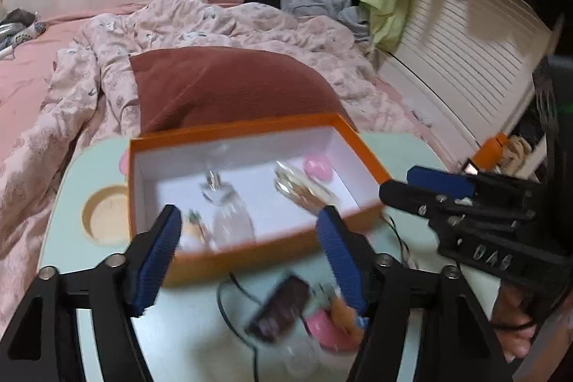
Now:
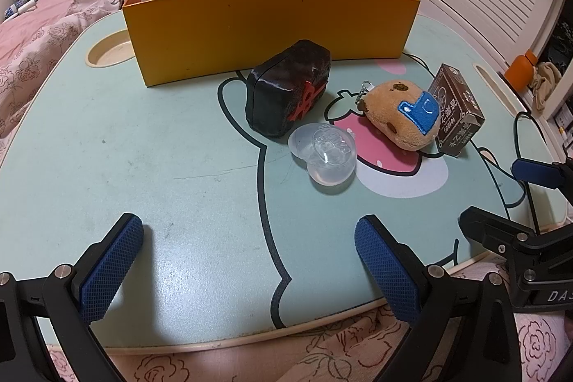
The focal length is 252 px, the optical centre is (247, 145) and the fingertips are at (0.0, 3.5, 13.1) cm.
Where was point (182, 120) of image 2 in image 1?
[192, 324]
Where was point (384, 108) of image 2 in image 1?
[344, 319]
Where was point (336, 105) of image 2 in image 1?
[310, 303]
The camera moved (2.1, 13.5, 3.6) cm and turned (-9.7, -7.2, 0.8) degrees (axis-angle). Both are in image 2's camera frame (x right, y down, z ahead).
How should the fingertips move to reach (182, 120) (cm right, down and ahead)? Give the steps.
Match in image 1: (192, 324)
Lens distortion: too large to triangulate
Depth by eye ≈ 15.6 cm
Right of the camera = (x - centre x) × depth / focal length = (182 - 247) × 15.6 / 252 = -4.0 cm
Down from the camera = (y - centre y) × depth / focal length = (120 - 145) × 15.6 / 252 = -1.5 cm
From the fingertips = (right, down, depth) - fingertips = (-4.0, -1.5, 15.6) - (0.0, 3.5, 13.1) = (-4.0, -5.0, 2.5) cm
Is that point where the fingertips would close? no
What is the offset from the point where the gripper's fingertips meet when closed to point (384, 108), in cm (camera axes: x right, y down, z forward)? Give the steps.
Match in image 1: (344, 319)
Lens distortion: too large to triangulate
Depth by eye ≈ 13.3 cm
Right of the camera ≈ 8.1 cm
Down from the camera ≈ -2.2 cm
From the fingertips = (right, down, depth) - fingertips = (8.1, -2.2, 13.3) - (0.0, 3.5, 13.1) = (8.1, -5.7, 0.2) cm
Is that point where the fingertips would close? no
